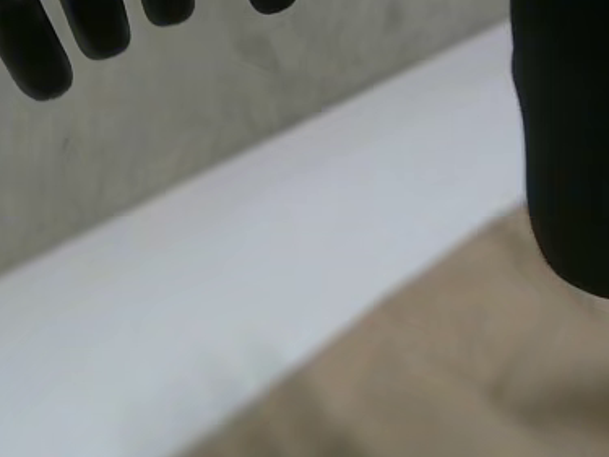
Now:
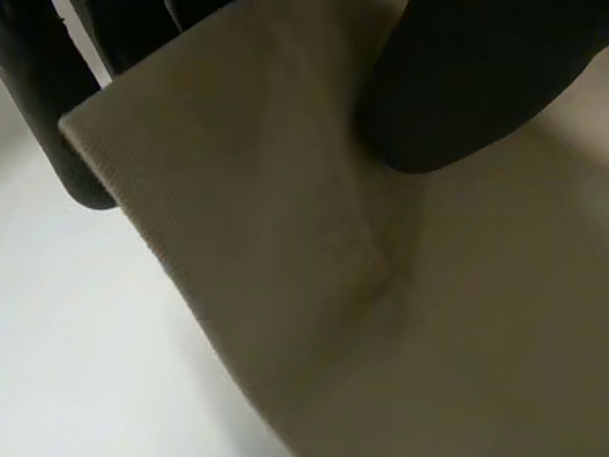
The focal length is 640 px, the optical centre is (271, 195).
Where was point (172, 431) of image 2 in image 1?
out of view
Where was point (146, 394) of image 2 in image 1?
out of view
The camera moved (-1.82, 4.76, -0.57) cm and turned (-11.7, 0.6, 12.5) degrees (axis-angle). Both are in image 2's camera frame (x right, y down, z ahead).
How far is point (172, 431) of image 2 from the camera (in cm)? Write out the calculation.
In image 1: out of view, so can't triangulate
Estimated depth ≈ 27.8 cm
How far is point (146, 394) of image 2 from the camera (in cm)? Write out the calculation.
In image 1: out of view, so can't triangulate
Estimated depth ≈ 30.6 cm
